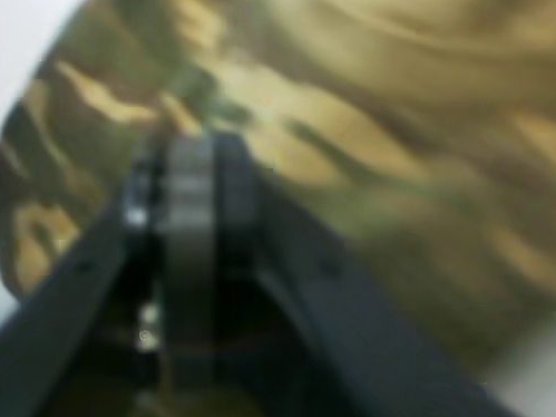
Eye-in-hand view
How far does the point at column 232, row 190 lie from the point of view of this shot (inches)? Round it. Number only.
4

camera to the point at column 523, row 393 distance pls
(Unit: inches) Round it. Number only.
7

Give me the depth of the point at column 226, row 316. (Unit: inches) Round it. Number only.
4

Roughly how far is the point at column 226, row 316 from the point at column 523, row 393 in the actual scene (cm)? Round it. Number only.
10

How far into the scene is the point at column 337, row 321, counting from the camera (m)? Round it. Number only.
0.07

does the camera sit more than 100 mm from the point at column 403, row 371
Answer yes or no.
No.

